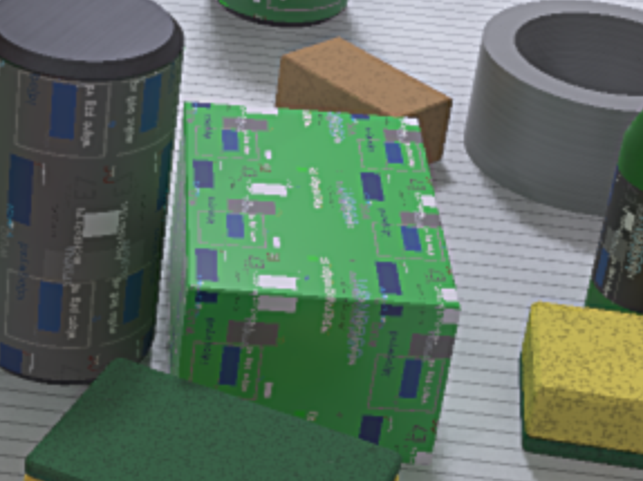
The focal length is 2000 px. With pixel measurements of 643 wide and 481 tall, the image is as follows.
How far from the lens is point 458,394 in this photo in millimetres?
693

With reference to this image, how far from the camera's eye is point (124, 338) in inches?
26.11

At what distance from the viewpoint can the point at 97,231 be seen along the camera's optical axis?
2.076 feet

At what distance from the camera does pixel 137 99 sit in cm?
61.4

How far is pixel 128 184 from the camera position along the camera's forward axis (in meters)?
0.629

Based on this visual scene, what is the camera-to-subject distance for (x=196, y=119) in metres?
0.707

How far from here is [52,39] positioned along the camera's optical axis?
2.013ft

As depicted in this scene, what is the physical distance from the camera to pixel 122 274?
0.647 m

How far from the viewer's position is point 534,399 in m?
0.658

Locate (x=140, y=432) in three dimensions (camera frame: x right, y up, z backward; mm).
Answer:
(-53, -57, -585)
